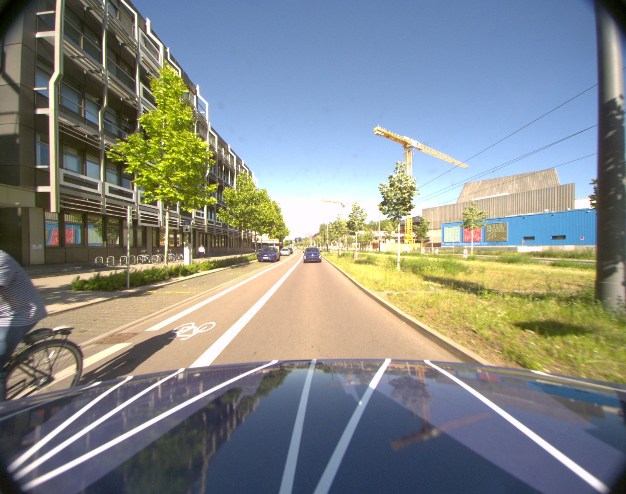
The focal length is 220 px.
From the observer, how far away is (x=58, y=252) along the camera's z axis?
1231cm

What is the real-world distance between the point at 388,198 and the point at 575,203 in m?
87.9

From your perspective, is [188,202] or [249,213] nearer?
[188,202]

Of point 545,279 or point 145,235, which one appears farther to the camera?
point 145,235

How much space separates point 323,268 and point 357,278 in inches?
254

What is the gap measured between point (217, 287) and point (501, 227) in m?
65.1

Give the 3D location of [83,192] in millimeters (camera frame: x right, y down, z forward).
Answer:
(-14291, -3546, 13644)

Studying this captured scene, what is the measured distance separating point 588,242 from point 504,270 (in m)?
48.5

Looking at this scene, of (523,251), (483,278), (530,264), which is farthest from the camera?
(523,251)

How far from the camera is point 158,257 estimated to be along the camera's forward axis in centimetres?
1664

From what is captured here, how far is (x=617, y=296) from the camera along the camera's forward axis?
3836 millimetres

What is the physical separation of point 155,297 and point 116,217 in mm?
11043

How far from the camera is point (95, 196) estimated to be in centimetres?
1434

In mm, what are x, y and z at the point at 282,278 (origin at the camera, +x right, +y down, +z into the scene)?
(-1750, 1581, 12105)

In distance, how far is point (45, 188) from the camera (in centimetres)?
1178

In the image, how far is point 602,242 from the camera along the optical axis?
400 cm

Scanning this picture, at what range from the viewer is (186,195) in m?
10.7

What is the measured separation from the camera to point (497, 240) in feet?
174

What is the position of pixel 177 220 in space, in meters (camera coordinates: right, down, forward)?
(-13.09, -2.74, 21.02)

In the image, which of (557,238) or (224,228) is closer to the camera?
(224,228)

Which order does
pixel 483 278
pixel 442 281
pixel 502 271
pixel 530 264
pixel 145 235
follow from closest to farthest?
pixel 442 281 → pixel 483 278 → pixel 502 271 → pixel 530 264 → pixel 145 235

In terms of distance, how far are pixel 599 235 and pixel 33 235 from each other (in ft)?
68.5

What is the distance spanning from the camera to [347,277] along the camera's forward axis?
11277 millimetres
